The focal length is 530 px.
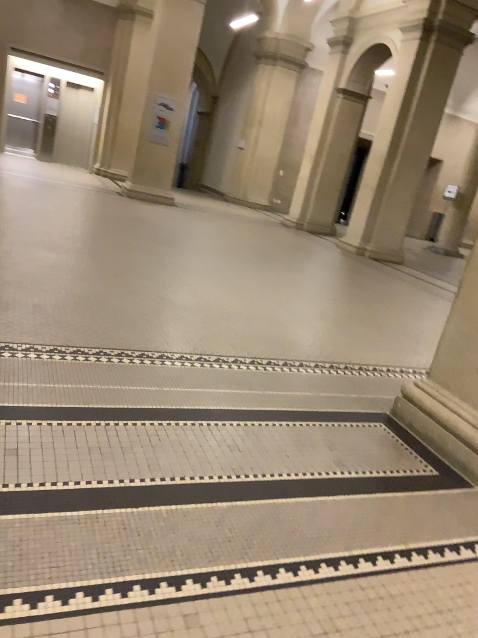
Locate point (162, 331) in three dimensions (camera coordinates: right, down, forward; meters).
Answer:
(-0.53, 0.13, 3.66)

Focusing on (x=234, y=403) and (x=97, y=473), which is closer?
(x=97, y=473)

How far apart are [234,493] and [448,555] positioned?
826 millimetres

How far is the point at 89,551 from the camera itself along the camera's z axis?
1.61m

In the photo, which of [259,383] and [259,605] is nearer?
[259,605]

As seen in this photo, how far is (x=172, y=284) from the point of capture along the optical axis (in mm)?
4820

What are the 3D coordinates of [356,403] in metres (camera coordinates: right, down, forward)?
(0.72, 0.56, 3.23)

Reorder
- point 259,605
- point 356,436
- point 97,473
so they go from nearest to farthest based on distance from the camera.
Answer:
point 259,605
point 97,473
point 356,436

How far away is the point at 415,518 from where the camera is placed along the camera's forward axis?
218 cm

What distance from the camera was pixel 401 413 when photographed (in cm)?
305

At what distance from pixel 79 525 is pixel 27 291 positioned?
8.19ft

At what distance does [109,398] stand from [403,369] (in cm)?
234

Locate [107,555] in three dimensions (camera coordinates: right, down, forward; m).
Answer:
(-0.40, 0.74, 1.61)

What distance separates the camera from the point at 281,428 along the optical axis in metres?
2.71

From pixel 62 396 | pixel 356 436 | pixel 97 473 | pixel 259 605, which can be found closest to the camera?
pixel 259 605

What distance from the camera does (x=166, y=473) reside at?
82.1 inches

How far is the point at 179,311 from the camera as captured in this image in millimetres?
4152

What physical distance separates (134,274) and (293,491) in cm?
311

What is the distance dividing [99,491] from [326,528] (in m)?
0.85

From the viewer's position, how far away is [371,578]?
1786 millimetres

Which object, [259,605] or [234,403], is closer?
[259,605]

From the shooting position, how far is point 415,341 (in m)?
4.84

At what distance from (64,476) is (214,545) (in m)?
0.60
